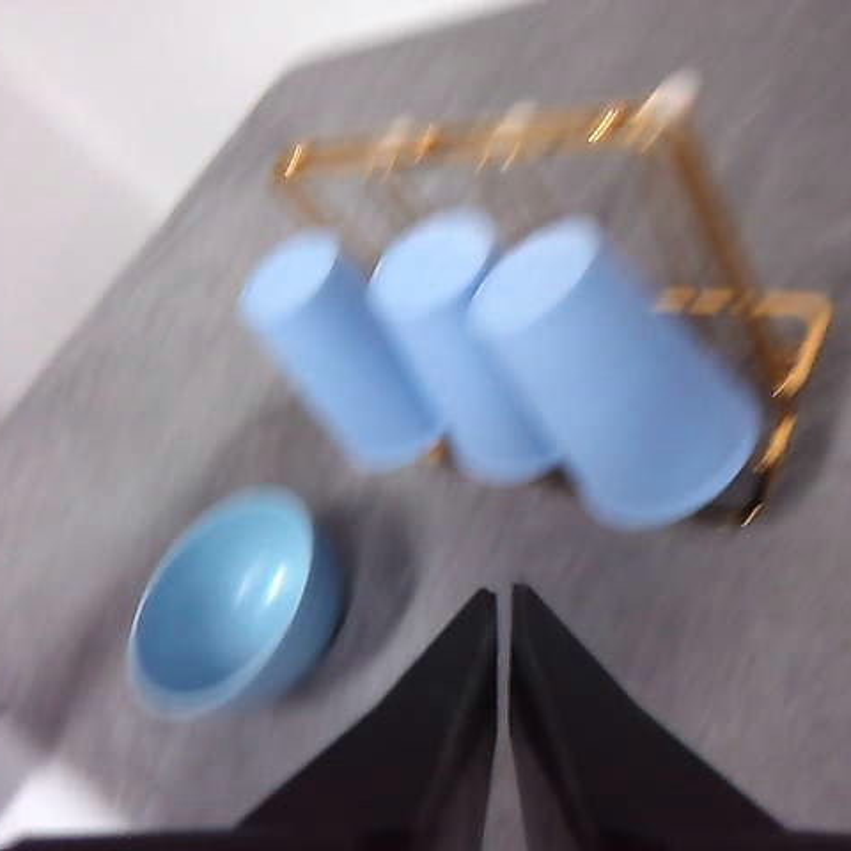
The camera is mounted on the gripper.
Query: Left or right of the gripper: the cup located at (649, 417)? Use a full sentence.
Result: In this image, the cup located at (649, 417) sits on the gripper's right.
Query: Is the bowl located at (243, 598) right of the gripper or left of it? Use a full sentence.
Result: For alignment with the bowl located at (243, 598), the direction of travel is left.
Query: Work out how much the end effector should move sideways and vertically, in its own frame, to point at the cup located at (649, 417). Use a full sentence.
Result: The sideways and vertical offset from the gripper's axis to the cup located at (649, 417) is 0.052m right and 0.028m down.
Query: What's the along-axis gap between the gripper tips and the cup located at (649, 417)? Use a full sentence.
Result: The forward distance from the fingertips along the approach axis to the cup located at (649, 417) is 0.159m.
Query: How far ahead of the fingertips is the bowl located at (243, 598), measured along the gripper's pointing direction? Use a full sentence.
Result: Along the gripper's pointing direction, the bowl located at (243, 598) lies ahead of the fingertips by 0.298m.
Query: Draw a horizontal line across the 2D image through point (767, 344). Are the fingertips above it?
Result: No.
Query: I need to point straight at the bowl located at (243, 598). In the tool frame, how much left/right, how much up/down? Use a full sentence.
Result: The in-plane displacement from the gripper axis to the bowl located at (243, 598) amounts to 0.151m left and 0.195m down.
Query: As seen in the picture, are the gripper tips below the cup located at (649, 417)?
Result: Yes.
